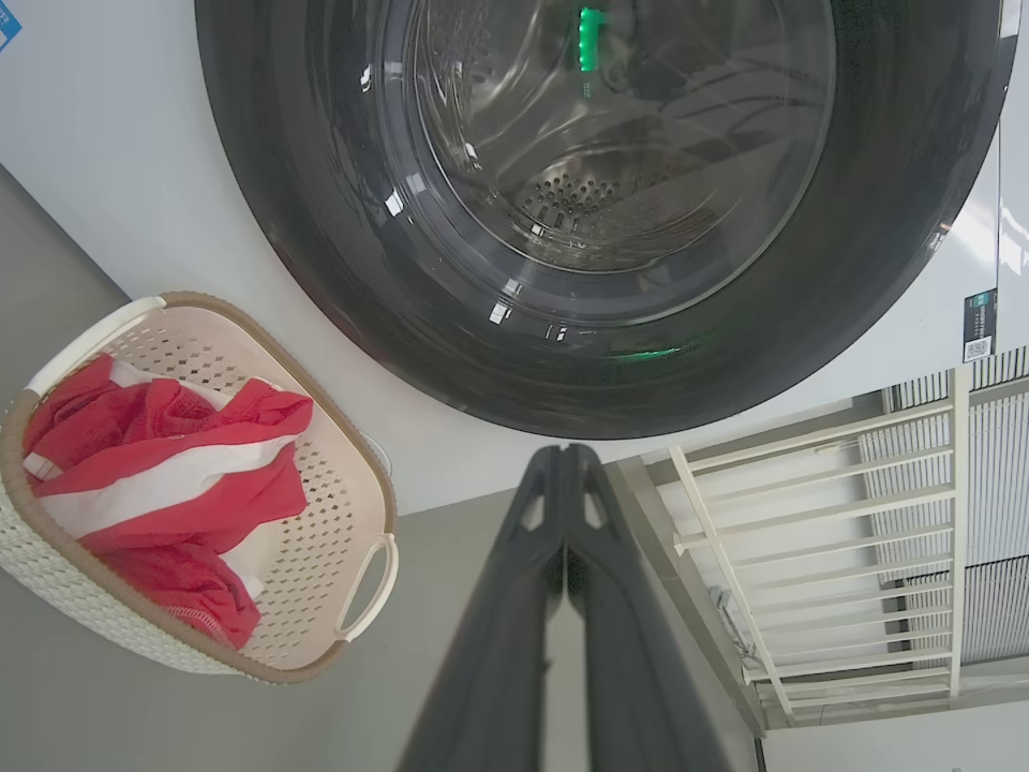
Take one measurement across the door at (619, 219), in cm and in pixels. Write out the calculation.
Actual size ≈ 49.7 cm
Endpoints: (256, 219), (954, 219)
Size in the image = 954 − 256 = 698 px
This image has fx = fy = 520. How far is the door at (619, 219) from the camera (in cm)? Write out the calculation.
Depth = focal length × actual size ÷ size in the image = 520 × 49.7 ÷ 698 = 37.0 cm
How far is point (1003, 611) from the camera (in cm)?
207.8
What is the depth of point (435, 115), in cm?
36.9
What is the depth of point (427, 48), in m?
0.34
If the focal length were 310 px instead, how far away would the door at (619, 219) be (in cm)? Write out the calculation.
Depth = focal length × actual size ÷ size in the image = 310 × 49.7 ÷ 698 = 22.1 cm
